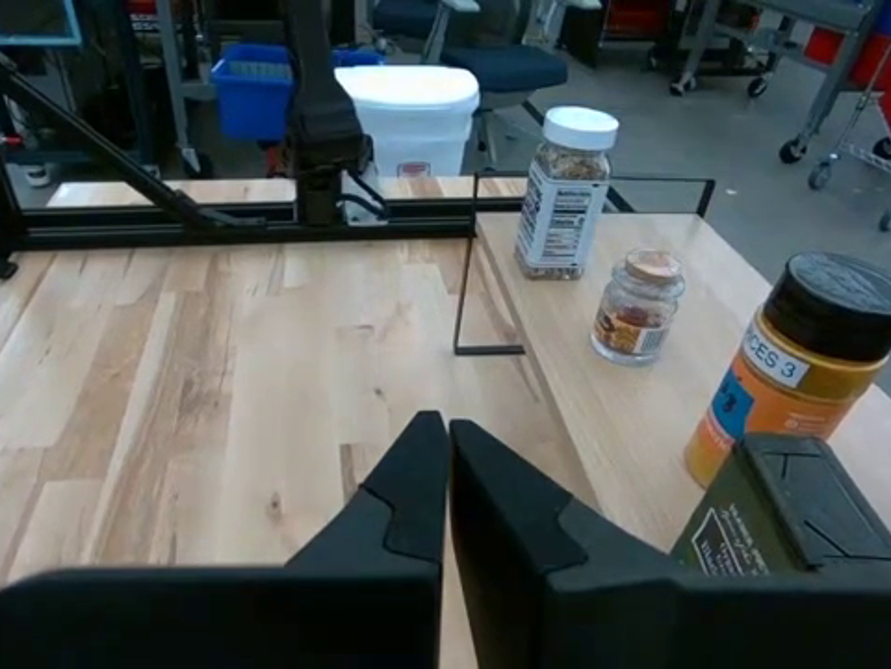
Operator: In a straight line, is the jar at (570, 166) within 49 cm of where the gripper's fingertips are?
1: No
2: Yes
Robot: 2
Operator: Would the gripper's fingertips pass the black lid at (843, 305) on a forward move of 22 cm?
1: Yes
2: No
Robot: 1
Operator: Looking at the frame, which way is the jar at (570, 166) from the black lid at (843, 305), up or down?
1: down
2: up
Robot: 2
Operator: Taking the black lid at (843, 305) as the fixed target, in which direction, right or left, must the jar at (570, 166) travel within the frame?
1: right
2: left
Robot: 1
